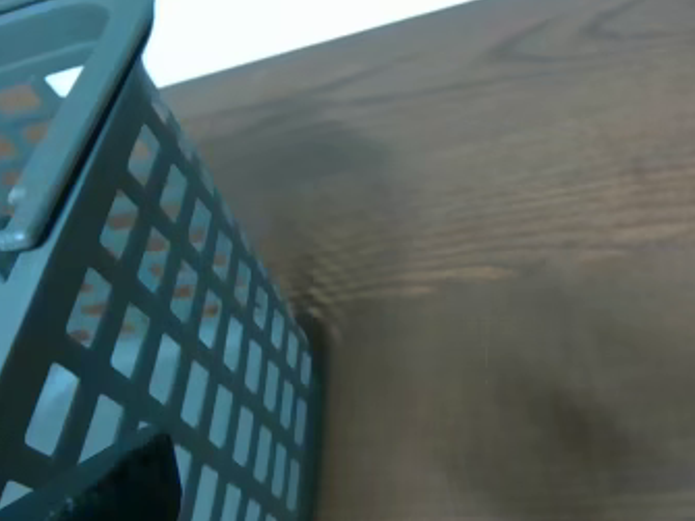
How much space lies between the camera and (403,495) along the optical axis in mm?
409

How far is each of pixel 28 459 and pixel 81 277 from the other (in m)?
0.055

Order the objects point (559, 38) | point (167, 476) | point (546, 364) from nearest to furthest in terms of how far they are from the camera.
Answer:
1. point (167, 476)
2. point (546, 364)
3. point (559, 38)

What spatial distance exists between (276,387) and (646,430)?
20.9cm

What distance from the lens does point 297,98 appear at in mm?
694

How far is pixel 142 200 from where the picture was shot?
0.912 feet

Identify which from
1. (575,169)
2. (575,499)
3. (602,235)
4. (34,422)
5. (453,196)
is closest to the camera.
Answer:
(34,422)

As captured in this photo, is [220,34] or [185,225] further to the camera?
[220,34]

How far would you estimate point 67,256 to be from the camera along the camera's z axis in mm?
215

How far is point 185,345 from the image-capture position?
29.7 centimetres

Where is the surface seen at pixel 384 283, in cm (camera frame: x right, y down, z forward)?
(3.0, 1.7, 50.8)

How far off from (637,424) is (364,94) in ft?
1.345

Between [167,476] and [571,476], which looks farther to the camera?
[571,476]

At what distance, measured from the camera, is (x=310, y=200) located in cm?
59.6

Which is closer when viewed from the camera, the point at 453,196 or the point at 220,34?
the point at 453,196

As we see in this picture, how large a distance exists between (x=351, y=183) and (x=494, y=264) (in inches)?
6.49

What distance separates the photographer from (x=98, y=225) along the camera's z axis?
0.782ft

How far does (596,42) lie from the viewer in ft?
1.861

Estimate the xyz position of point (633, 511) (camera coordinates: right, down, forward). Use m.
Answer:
(0.153, 0.135, 0.347)

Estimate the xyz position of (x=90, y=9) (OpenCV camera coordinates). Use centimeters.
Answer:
(-10.9, -10.9, 30.4)

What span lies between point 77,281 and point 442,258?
1.038ft

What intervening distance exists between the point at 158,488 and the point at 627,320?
14.64 inches

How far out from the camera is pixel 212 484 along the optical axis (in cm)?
30.5
